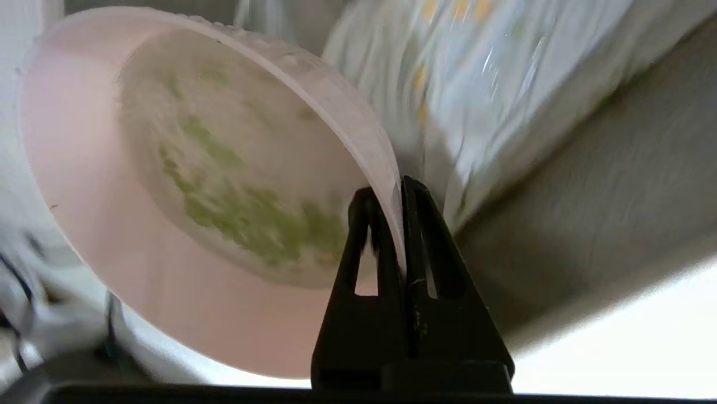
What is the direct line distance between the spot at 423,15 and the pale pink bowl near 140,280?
~32.1 cm
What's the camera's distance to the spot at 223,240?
~19.3 cm
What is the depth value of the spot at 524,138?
~37.4 cm
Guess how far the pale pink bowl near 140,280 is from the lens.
~16.9 cm
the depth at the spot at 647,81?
~30.9 cm
